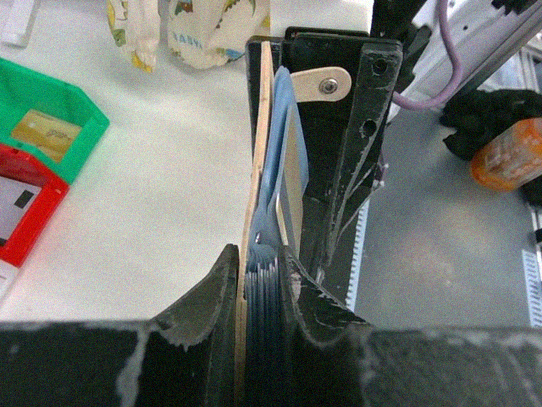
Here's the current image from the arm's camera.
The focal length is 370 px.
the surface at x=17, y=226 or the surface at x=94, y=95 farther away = the surface at x=94, y=95
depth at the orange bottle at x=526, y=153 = 0.67 meters
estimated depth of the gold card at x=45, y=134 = 0.53 meters
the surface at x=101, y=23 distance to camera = 0.66 meters
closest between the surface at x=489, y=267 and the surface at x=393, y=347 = the surface at x=393, y=347
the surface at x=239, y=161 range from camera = 0.62 meters
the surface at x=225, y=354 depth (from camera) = 0.07 meters
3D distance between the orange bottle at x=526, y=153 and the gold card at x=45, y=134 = 0.81 meters
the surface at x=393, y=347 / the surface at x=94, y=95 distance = 0.66 meters
